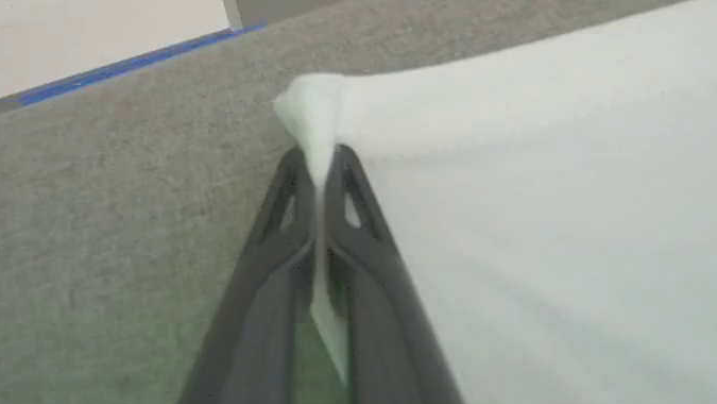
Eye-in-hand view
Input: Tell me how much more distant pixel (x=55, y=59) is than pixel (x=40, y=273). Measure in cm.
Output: 25.1 centimetres.
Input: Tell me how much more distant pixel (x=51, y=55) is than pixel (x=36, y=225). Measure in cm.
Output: 24.8 centimetres.
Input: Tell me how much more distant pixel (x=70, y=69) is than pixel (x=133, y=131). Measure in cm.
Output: 23.5 centimetres.
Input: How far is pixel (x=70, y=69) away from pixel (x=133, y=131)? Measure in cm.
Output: 29.4 centimetres.
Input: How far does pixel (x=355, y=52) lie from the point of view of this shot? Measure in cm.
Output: 12.8 centimetres.
